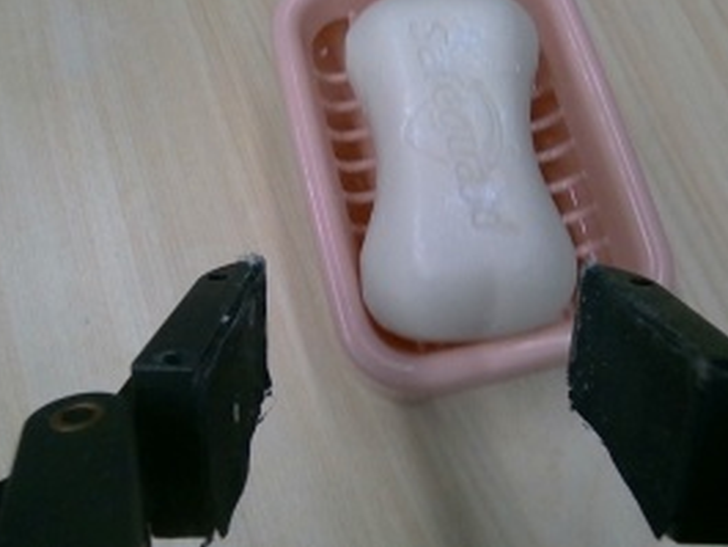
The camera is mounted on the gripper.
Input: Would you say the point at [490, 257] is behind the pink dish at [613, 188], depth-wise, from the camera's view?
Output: no
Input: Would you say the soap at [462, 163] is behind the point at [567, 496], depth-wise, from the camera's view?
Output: no
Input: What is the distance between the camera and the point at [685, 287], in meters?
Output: Somewhere near 0.179 m.
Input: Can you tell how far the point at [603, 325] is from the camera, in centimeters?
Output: Estimated at 8.8 cm.
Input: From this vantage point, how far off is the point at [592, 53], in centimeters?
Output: About 16.1 cm from the camera.
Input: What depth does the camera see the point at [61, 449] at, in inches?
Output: 2.4 in or so.
